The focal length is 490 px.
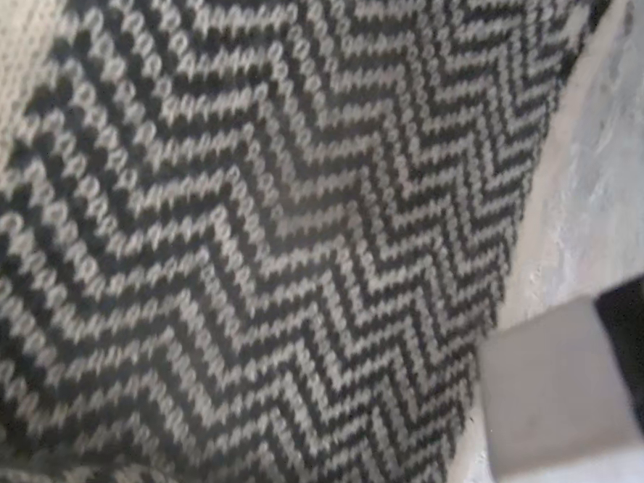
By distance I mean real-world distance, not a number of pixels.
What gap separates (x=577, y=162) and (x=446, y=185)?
0.126m

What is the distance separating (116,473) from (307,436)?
0.071 meters

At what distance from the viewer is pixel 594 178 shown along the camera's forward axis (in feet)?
0.983

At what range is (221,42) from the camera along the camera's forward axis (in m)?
0.110

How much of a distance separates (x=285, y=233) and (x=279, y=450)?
5.9cm

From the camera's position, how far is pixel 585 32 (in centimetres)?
24.0

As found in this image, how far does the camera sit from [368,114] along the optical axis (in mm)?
150

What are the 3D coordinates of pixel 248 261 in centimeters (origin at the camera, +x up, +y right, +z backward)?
(-0.5, -2.0, -12.5)

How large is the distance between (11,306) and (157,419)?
4.5 centimetres

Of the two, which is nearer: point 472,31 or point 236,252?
point 236,252

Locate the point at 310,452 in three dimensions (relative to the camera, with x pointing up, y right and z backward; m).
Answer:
(-0.060, -0.005, -0.153)

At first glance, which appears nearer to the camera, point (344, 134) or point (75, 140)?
point (75, 140)

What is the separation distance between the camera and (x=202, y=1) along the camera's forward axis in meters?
0.104

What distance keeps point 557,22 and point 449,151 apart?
7.9 centimetres

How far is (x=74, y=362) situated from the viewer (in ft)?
0.307

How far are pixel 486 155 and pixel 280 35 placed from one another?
0.104 metres

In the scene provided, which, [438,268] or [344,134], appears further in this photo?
[438,268]

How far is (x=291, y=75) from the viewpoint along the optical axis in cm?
12.7

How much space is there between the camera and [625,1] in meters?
0.270

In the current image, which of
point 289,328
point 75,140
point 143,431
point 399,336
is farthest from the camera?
point 399,336

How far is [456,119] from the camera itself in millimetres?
183

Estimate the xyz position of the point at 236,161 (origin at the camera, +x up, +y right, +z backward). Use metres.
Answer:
(0.018, -0.021, -0.118)

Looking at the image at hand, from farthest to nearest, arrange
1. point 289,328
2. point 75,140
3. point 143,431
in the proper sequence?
1. point 289,328
2. point 143,431
3. point 75,140
